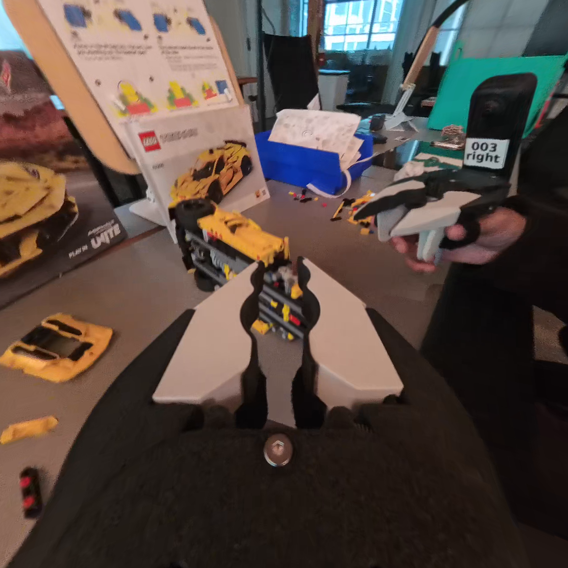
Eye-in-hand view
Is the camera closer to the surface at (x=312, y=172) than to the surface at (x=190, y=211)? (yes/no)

no

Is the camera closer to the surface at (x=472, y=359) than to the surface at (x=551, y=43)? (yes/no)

yes

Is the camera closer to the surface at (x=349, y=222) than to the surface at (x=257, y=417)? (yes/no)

no

